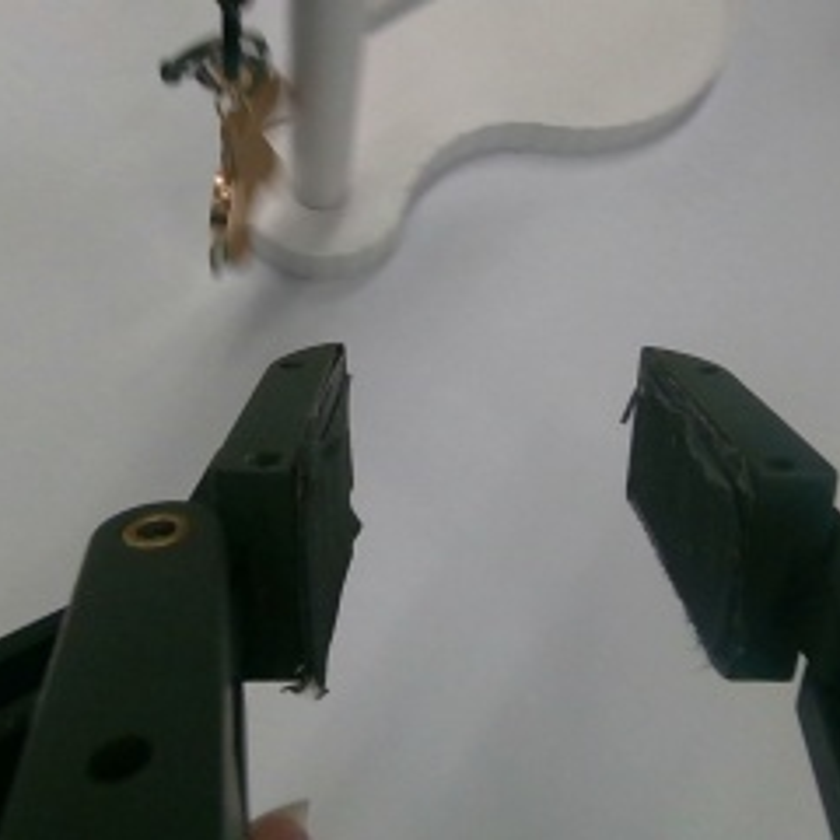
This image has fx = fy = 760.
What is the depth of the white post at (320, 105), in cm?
20.3
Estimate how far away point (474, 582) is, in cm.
23.8
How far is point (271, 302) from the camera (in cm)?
25.2
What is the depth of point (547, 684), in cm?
23.3
